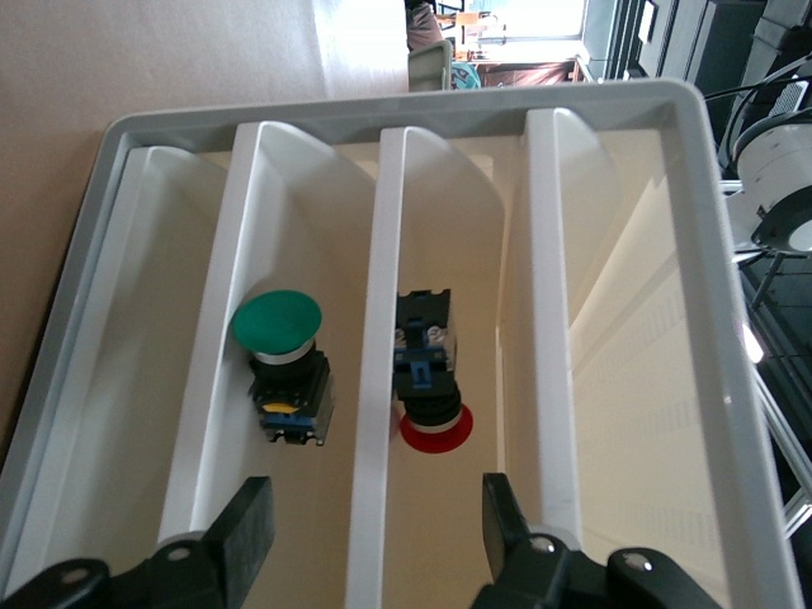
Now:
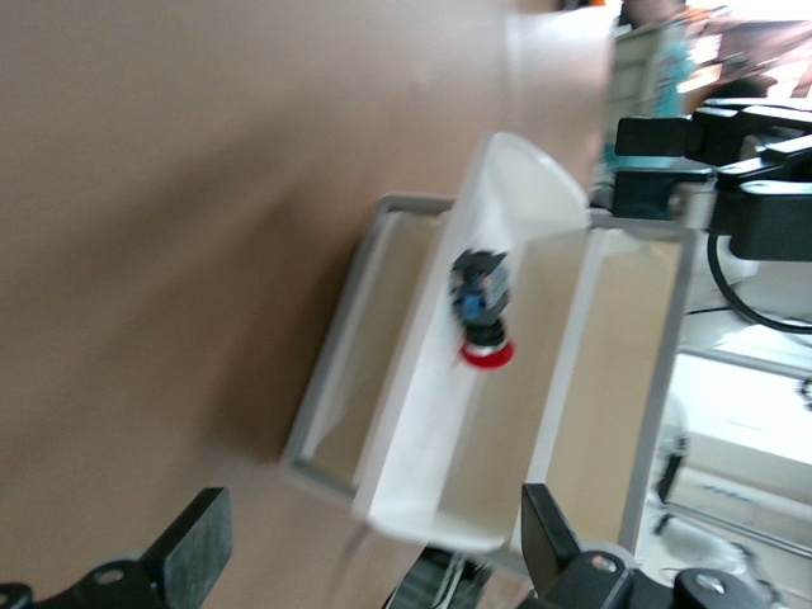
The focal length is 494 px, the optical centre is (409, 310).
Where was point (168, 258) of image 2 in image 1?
out of view
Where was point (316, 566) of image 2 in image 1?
out of view
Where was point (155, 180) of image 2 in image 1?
out of view
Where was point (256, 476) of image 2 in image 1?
out of view
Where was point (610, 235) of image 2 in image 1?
[555, 120]
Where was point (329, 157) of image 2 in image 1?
out of view
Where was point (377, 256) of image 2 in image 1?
[116, 235]
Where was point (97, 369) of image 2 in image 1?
out of view
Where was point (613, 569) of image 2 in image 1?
on the gripper
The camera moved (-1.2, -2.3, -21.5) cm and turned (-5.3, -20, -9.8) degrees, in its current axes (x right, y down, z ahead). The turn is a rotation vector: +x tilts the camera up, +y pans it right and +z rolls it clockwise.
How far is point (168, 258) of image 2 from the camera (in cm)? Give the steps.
Match in image 1: out of view, so can't triangulate
Depth by eye ≈ 30.8 cm
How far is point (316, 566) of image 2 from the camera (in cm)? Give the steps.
Match in image 1: out of view, so can't triangulate
Depth by eye ≈ 54.0 cm
